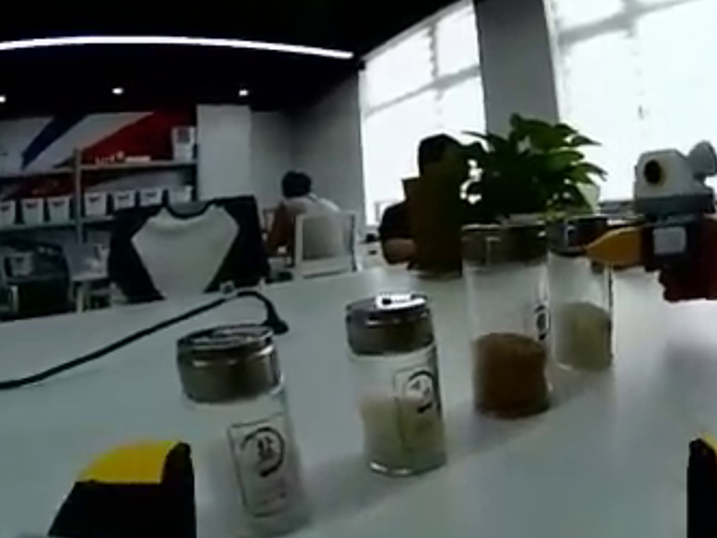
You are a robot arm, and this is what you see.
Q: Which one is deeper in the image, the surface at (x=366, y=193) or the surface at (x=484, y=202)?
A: The surface at (x=366, y=193) is farther.
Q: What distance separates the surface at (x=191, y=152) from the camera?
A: 475.8 centimetres.
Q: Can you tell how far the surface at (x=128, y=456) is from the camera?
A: That's 9.7 centimetres.
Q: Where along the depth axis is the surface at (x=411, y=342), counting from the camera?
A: It's roughly 21.2 centimetres from the lens.
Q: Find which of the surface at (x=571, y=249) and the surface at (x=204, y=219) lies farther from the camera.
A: The surface at (x=204, y=219), by depth.
